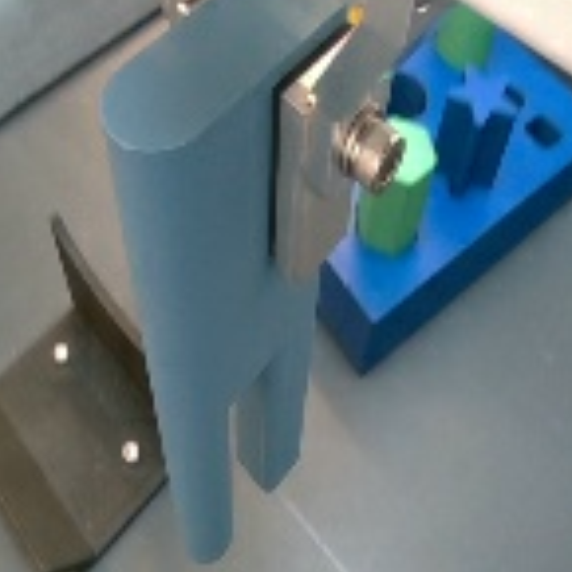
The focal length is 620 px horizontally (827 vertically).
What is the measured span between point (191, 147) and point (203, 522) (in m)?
0.119

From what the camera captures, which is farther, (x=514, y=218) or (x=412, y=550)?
(x=514, y=218)

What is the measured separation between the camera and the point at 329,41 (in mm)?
119

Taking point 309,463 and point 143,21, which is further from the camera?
point 143,21

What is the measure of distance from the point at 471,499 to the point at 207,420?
273 mm

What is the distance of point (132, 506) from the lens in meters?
0.361

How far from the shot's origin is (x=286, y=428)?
210 mm

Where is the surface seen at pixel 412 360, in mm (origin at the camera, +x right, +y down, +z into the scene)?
(86, 39, 428)

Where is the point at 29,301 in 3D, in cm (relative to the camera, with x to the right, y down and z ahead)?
(-18.6, 0.9, 43.2)

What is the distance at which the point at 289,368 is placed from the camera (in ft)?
0.610

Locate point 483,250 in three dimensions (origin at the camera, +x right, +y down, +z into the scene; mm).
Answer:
(135, -18, 438)

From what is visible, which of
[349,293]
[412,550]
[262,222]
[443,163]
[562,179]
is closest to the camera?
[262,222]

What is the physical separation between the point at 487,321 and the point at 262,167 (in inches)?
14.10

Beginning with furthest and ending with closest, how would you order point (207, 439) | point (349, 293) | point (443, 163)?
point (443, 163) → point (349, 293) → point (207, 439)

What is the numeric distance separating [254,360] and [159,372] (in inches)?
1.11

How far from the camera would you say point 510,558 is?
369mm

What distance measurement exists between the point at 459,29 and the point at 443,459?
0.241 meters

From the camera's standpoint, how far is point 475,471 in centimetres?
39.3

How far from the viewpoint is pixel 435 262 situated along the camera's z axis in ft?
1.325

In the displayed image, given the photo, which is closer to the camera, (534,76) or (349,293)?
(349,293)

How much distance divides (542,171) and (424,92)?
0.096 metres

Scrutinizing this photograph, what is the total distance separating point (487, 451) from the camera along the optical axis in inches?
15.73

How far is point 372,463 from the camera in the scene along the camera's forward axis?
391 millimetres
